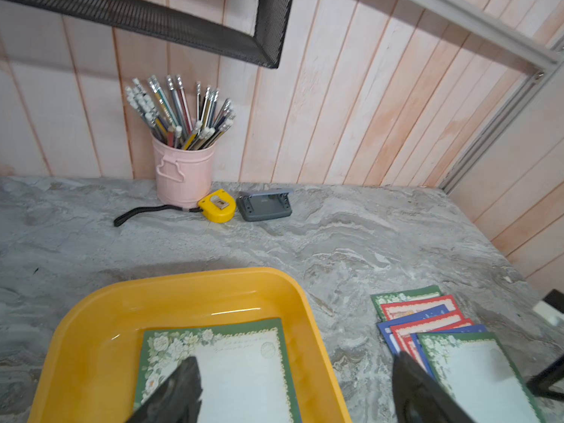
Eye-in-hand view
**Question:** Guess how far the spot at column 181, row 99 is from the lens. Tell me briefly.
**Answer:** About 41.4 centimetres from the camera.

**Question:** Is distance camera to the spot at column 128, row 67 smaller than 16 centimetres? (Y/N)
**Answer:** N

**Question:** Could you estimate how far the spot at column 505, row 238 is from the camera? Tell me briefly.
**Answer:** Close to 66.2 centimetres.

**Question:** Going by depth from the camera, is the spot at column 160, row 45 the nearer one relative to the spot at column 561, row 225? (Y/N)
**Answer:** Y

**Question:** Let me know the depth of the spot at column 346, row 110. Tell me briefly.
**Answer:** 52.8 centimetres from the camera.

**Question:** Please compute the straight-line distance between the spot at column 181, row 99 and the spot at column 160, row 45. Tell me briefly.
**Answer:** roughly 6.7 centimetres

